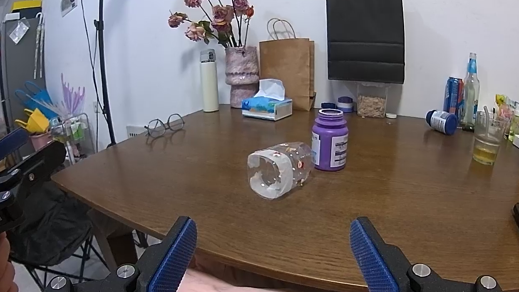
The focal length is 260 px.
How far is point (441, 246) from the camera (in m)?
0.238
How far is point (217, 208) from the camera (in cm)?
34.2
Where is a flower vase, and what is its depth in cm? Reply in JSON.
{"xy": [243, 58], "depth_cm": 91.6}
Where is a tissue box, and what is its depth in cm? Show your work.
Pixel: (255, 107)
Opposite edges: (241, 107), (292, 110)
Size in pixels = sqrt((292 - 241)**2 + (110 - 107)**2) = 51 px
Physical size ~ 16.7 cm
Distance from the camera = focal length * physical size / size in pixels = 260 * 16.7 / 51 = 85.1 cm
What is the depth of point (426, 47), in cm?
75.3
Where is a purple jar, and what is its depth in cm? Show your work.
Pixel: (329, 131)
Opposite edges: (330, 108), (330, 170)
Size in pixels = 170 - 108 = 62 px
Physical size ~ 10.7 cm
Distance from the camera = focal length * physical size / size in pixels = 260 * 10.7 / 62 = 44.9 cm
